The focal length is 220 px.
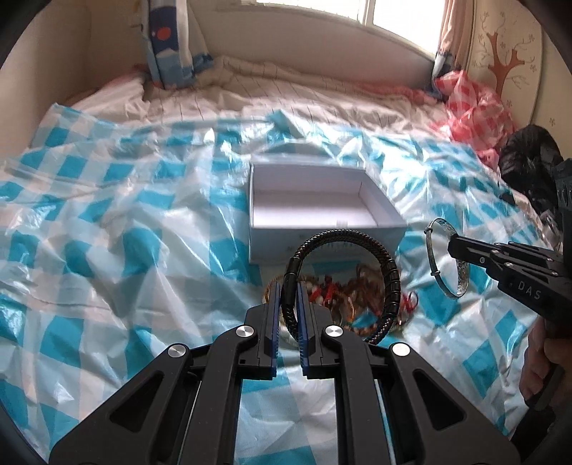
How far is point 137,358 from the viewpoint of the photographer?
5.53 inches

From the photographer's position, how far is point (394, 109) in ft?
2.703

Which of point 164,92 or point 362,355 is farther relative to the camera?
point 164,92

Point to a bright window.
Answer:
[400,14]

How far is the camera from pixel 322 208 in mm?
310

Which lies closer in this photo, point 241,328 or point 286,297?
point 241,328

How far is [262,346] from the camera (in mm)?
74

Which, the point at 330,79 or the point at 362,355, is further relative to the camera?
the point at 330,79

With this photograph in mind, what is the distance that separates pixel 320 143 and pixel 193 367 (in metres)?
0.483

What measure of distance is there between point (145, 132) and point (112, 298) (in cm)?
42.8

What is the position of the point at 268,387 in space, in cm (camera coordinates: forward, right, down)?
(14.1, -1.2, 12.1)

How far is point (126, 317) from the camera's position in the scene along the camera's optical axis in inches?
6.45

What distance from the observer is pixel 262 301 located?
7.80 inches

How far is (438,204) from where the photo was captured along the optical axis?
29.8cm

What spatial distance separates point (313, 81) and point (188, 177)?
2.692 feet

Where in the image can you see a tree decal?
(504, 57)

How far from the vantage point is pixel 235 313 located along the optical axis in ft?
0.603

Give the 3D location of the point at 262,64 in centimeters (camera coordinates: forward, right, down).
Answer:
(76.1, -9.4, -73.7)

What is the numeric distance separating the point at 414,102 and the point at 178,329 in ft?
4.446
